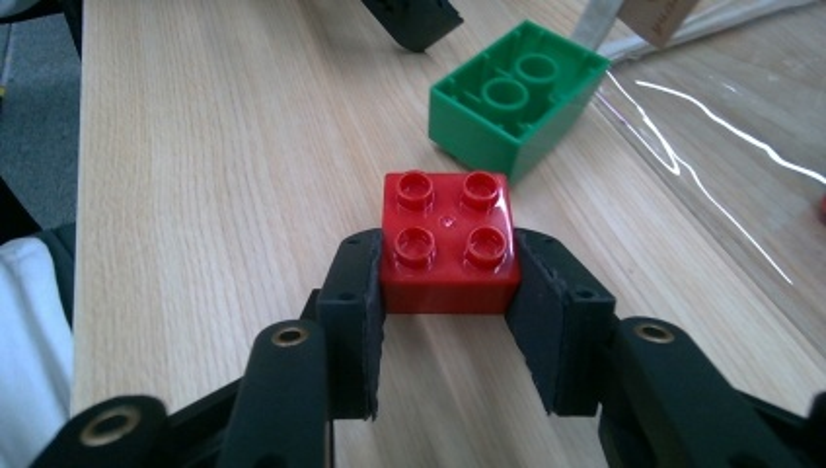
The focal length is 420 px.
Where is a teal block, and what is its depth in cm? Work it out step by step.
Position in the image: (509, 102)
Edges: (454, 155), (567, 42)
Apparent size = √((567 - 454)² + (155 - 42)²) = 160 px
True size ≈ 4.9 cm
Depth = focal length · true size / apparent size = 420 · 4.9 / 160 = 12.9 cm
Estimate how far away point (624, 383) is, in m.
0.062
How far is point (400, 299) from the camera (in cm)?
9.0
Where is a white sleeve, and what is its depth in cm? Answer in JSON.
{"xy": [36, 334], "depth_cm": 16.3}
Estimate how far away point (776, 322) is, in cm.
10.8
